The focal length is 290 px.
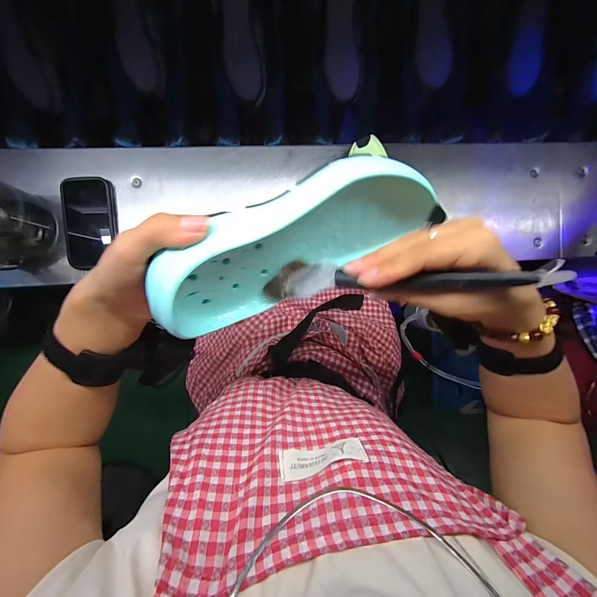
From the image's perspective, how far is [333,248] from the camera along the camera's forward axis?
9.51 inches

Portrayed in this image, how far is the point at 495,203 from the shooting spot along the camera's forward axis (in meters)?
0.591

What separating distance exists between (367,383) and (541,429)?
203mm

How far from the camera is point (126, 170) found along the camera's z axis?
0.507m

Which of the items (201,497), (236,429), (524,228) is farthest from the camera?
(524,228)

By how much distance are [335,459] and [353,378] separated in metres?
0.225

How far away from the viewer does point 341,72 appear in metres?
0.569

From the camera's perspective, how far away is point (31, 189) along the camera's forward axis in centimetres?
47.9

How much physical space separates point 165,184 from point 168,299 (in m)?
0.446

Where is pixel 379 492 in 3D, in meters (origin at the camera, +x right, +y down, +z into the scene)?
(0.054, 0.129, 0.190)

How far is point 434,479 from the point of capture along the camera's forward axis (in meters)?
0.210

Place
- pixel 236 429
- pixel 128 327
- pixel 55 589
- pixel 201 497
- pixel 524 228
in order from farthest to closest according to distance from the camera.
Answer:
1. pixel 524 228
2. pixel 236 429
3. pixel 128 327
4. pixel 201 497
5. pixel 55 589

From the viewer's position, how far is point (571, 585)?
0.151m

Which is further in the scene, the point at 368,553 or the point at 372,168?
the point at 372,168

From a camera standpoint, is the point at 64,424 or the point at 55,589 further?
the point at 64,424

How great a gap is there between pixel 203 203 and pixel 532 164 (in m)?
0.657

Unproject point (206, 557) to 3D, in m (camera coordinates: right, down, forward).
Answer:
(-0.050, 0.141, 0.156)

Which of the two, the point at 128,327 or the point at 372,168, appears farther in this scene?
the point at 128,327

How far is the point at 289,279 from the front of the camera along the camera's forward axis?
0.701ft

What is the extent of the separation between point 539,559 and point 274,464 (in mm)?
165

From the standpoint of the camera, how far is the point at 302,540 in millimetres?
162

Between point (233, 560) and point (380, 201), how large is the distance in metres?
0.249

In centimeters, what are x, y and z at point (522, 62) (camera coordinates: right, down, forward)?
(47.0, -49.6, 60.1)
